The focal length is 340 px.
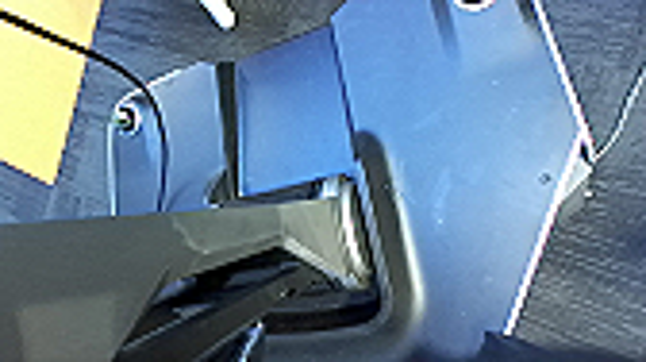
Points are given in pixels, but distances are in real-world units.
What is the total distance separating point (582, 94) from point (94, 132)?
1.166 m

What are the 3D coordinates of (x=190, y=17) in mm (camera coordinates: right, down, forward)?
(-320, -432, 867)

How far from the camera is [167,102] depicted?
55.8 centimetres

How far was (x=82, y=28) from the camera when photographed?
90.9cm

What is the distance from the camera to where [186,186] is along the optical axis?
0.512 metres

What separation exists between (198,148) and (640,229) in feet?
2.271

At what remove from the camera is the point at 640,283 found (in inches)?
20.18

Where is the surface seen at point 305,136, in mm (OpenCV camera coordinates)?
(-12, -68, 485)

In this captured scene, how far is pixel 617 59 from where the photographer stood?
20.94 inches

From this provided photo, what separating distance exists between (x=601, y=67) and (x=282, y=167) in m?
0.540

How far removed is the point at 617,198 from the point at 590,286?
0.151 metres

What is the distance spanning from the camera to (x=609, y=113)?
533 millimetres

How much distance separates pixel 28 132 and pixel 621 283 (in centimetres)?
147.2

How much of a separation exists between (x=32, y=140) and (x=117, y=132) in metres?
0.695

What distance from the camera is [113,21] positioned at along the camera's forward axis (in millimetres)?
948

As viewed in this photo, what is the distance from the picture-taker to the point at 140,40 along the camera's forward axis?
91.9cm

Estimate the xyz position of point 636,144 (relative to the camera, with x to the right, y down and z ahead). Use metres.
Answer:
(0.500, -0.061, 0.517)

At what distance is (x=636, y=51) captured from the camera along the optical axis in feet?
1.715
